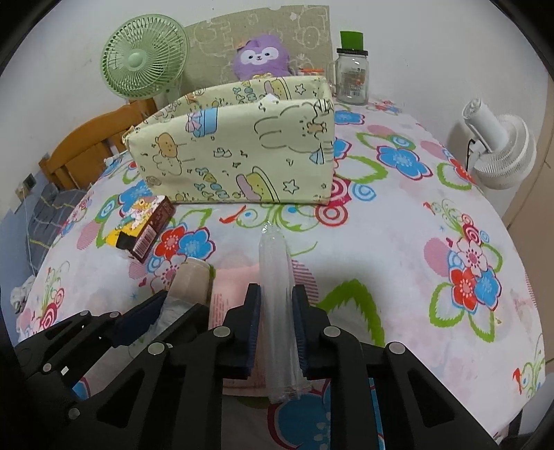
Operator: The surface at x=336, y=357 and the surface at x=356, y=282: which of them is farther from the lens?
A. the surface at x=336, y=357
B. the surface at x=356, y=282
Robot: B
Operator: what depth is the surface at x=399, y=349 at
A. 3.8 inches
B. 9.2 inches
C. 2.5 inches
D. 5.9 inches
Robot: C
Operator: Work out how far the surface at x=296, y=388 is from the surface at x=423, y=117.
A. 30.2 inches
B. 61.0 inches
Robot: A
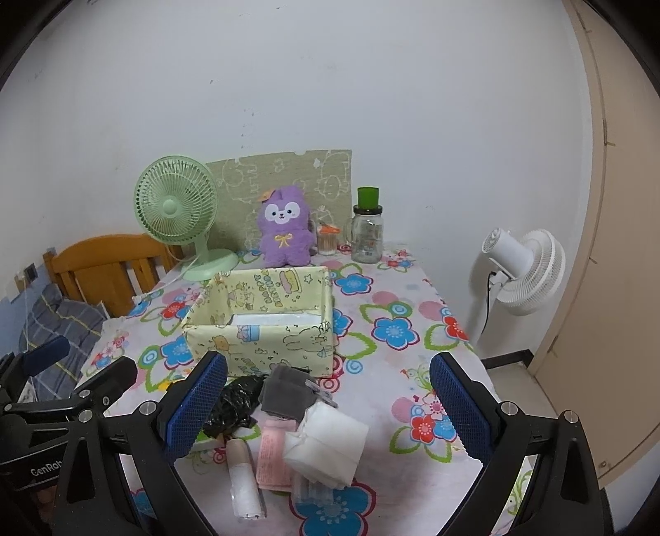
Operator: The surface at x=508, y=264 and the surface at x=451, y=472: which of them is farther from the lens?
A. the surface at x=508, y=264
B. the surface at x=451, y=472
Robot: A
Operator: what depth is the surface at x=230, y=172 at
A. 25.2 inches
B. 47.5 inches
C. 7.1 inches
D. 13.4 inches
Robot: A
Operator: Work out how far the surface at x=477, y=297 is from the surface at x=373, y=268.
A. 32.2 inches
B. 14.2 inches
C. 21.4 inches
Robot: C
